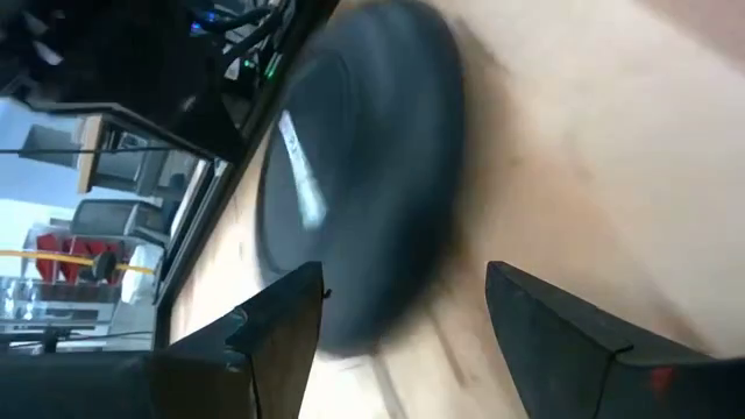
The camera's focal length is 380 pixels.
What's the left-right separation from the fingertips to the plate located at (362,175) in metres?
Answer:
The lateral shift required before the jaws line up with the plate located at (362,175) is 0.016 m left.
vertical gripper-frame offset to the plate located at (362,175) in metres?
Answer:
Measured in the wrist cam image, the plate located at (362,175)'s vertical distance from the end effector's aim line is 0.013 m up.
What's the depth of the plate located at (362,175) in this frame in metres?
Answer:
Looking through the camera, the plate located at (362,175) is about 0.171 m away.
